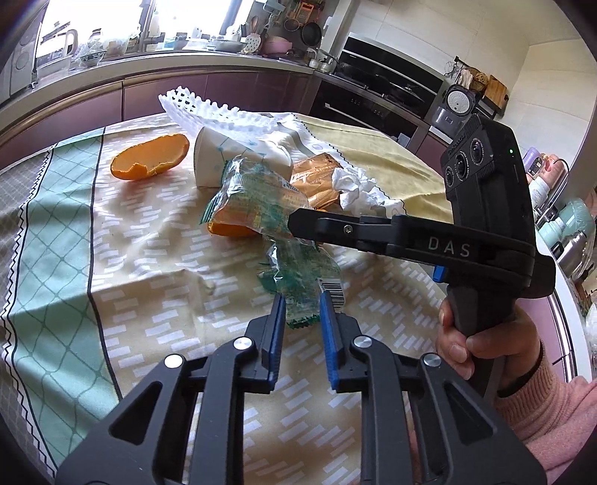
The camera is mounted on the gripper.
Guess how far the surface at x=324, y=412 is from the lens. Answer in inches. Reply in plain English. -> Roughly 4.0 in from the viewpoint.
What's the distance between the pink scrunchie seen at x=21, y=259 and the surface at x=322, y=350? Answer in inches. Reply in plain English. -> I don't see any pink scrunchie in this image.
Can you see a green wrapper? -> Yes
